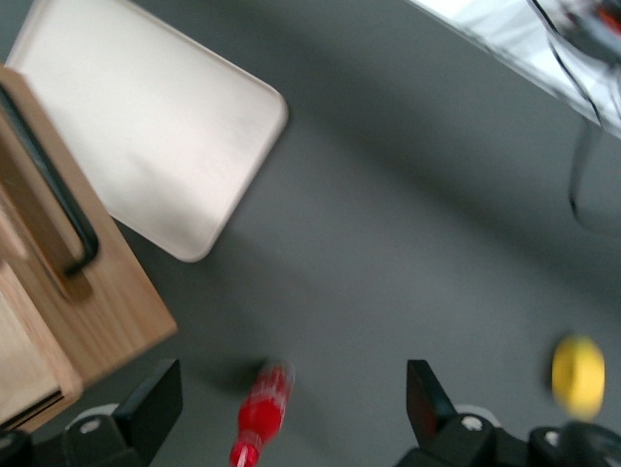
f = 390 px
What is the depth value of the spot at (x=293, y=103)? Answer: around 519 millimeters
Please determine how far apart the spot at (x=182, y=85) and the spot at (x=529, y=38) are. Answer: around 462 millimeters
What is the depth value of the spot at (x=182, y=85)? Answer: around 533 millimeters
